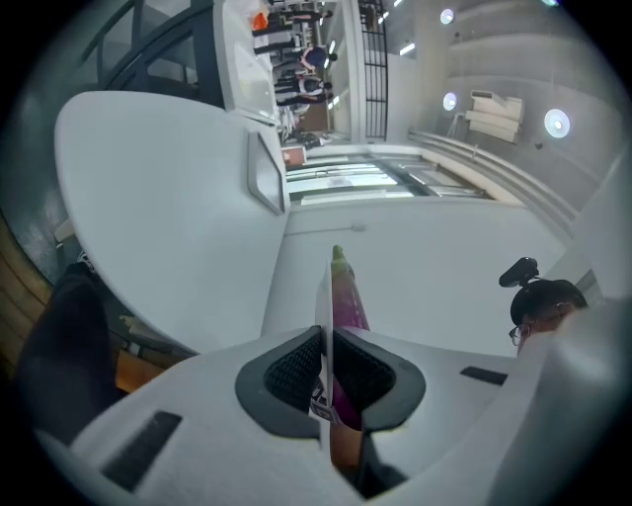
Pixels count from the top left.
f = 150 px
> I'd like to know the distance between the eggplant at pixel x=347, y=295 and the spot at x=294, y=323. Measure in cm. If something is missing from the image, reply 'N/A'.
About 60.3 centimetres.
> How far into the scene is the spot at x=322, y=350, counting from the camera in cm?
About 9.7 centimetres.
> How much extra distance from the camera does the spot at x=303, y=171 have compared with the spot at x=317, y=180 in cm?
About 40.8 centimetres.
